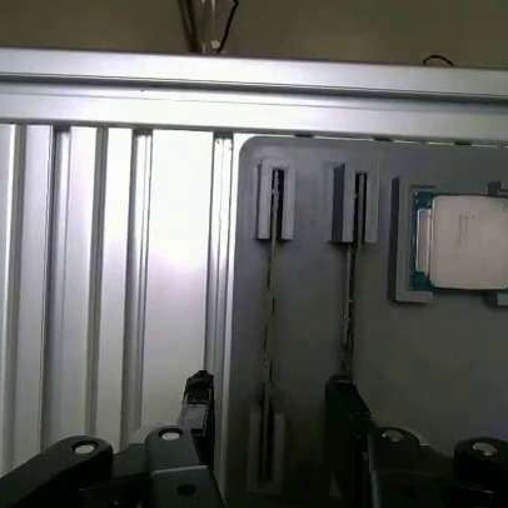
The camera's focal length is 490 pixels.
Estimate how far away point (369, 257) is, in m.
0.233
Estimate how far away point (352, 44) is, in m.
1.084
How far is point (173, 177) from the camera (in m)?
0.238
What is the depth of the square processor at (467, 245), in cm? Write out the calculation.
True span ≈ 4.2 cm
Opposite edges: (466, 289), (470, 195)
Span in pixels = √((470 − 466)² + (289 − 195)²) = 94 px
Depth = focal length × true span ÷ span in pixels = 490 × 4.2 ÷ 94 = 21.9 cm
